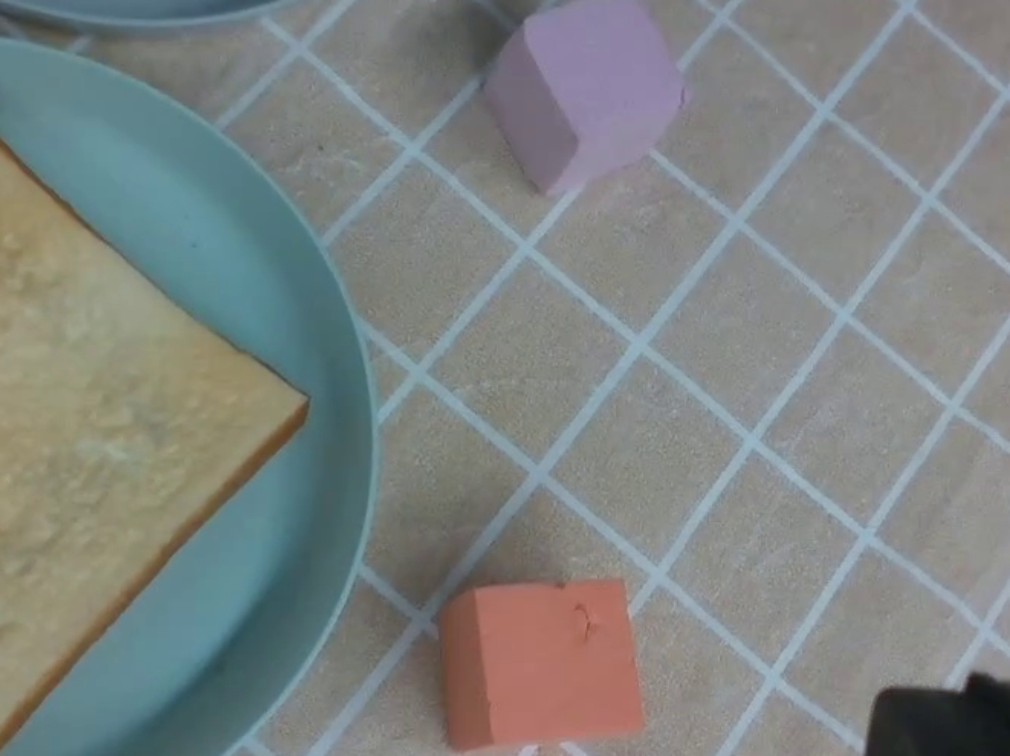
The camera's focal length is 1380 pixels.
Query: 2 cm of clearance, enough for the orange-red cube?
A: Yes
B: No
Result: B
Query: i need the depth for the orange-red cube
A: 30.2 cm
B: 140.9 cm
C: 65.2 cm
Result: A
